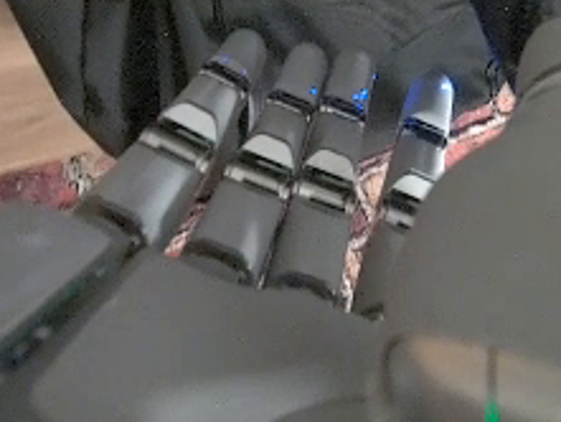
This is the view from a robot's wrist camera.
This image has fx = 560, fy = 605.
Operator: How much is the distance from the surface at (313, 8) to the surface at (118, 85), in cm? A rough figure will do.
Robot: Best guess: 9 centimetres.
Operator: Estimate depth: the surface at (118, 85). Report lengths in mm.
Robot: Depth: 258 millimetres.
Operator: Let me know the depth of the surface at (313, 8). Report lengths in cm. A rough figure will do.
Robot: The surface at (313, 8) sits about 26 centimetres away.
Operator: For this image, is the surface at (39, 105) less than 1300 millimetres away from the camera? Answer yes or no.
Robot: yes
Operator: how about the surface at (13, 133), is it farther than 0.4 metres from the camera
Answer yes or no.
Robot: yes
